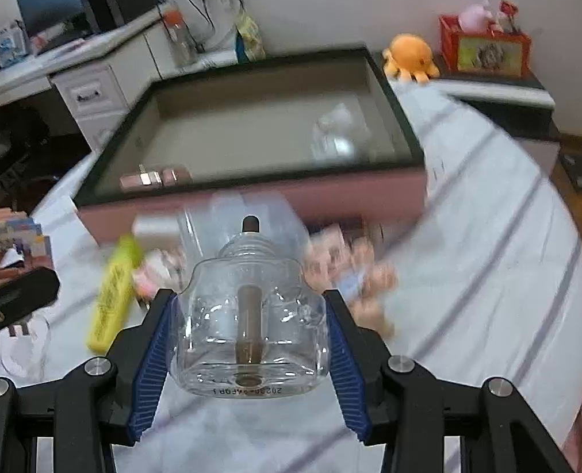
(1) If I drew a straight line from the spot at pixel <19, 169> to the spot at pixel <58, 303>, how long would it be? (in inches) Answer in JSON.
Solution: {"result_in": 76.0}
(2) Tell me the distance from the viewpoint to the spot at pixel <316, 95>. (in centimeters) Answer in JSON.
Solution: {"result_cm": 40.8}
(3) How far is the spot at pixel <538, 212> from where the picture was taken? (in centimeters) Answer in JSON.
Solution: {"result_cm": 24.2}
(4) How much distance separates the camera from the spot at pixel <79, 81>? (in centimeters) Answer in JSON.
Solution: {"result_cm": 100.8}
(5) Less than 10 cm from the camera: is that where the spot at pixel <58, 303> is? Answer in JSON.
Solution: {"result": false}
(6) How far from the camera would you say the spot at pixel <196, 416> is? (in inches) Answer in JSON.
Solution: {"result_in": 7.2}
